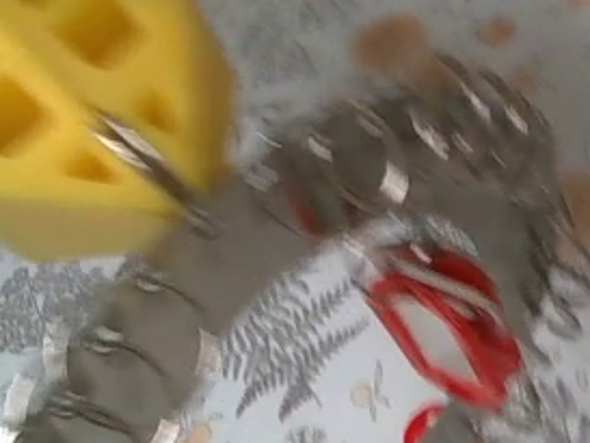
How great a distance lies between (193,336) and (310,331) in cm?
20.4

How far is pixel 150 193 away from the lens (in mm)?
129

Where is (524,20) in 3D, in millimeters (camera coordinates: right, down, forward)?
(110, -97, 392)

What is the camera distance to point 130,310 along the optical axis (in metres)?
0.137

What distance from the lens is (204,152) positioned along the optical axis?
134mm

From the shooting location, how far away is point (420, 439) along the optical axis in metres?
0.288

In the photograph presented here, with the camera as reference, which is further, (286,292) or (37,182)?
(286,292)

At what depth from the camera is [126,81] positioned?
0.430 feet

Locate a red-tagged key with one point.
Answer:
(439, 320)

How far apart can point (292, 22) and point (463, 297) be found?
33.2 centimetres

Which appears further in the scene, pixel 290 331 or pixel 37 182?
pixel 290 331

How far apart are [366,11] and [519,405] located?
0.240 m

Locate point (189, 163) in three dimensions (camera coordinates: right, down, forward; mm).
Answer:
(-15, -9, 130)

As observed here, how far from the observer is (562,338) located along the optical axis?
0.292m

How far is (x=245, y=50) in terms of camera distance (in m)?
0.467

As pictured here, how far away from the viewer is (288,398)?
32.8cm
